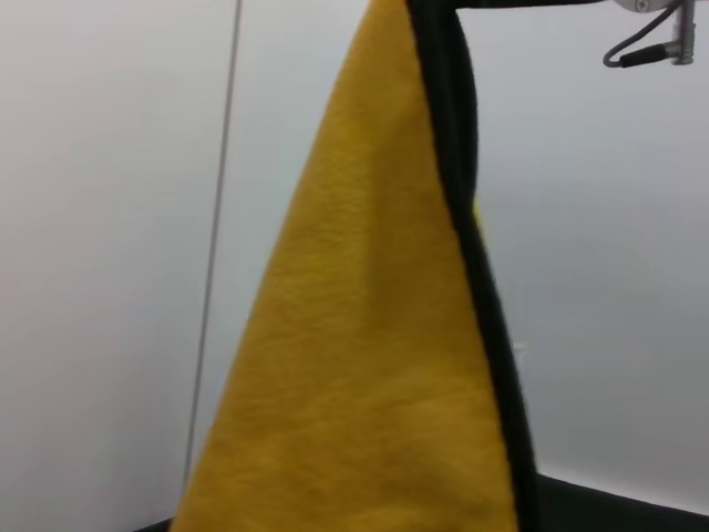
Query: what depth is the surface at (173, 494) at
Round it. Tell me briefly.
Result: The surface at (173, 494) appears at a camera distance of 55 centimetres.
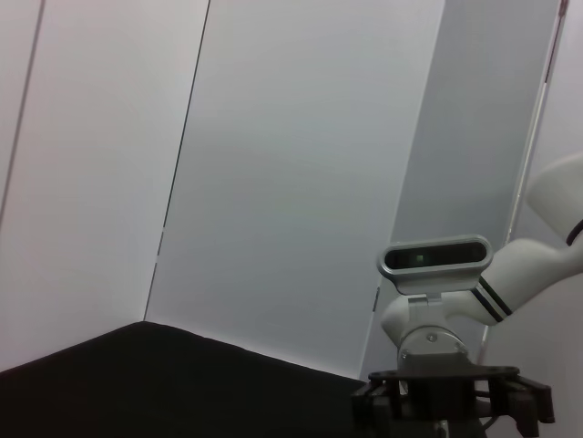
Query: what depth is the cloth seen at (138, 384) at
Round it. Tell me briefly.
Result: The cloth seen at (138, 384) appears at a camera distance of 71 centimetres.
